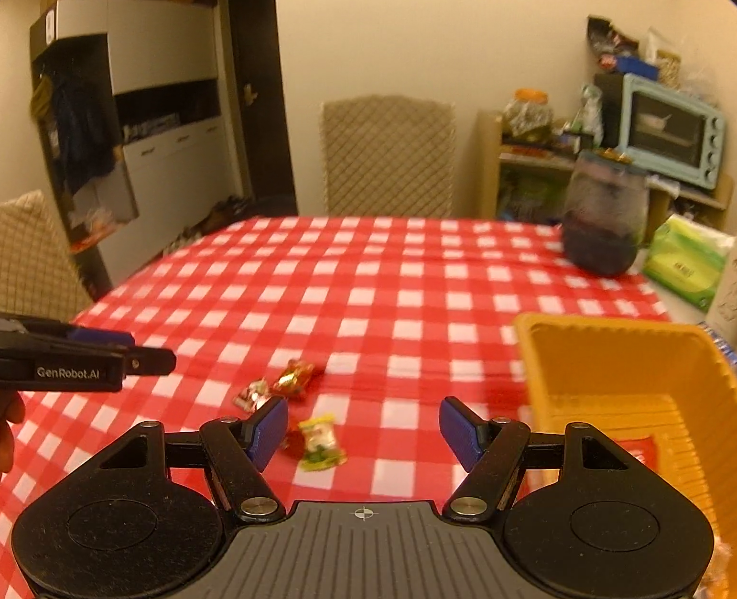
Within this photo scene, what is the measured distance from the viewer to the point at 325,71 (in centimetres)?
114.0

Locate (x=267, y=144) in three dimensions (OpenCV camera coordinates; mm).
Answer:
(-882, -1382, 2880)

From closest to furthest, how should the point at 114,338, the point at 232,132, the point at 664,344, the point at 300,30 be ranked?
the point at 114,338
the point at 664,344
the point at 300,30
the point at 232,132

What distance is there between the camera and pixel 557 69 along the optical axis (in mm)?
958

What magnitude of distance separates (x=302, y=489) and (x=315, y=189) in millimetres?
1334

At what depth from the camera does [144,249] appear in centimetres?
201.3

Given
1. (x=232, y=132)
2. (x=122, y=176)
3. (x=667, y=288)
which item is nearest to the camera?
(x=667, y=288)

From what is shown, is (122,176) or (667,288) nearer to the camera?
(667,288)

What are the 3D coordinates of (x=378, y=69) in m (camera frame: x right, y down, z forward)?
(0.040, -0.838, 1.106)

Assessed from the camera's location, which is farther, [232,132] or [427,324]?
[232,132]

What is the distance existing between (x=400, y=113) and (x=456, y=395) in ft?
3.218

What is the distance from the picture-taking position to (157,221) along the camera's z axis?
210.4 centimetres

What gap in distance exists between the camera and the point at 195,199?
8.150 ft

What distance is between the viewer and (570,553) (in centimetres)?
3.9

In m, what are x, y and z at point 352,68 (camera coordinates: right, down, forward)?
(-0.057, -0.854, 1.119)

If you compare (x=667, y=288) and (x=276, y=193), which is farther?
(x=276, y=193)

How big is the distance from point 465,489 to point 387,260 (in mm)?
408

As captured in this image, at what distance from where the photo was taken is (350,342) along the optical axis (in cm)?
33.9

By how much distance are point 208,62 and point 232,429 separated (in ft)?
10.572

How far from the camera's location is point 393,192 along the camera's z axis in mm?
1120

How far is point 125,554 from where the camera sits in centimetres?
3.5

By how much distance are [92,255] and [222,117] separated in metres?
1.674

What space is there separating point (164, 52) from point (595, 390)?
2.885 metres
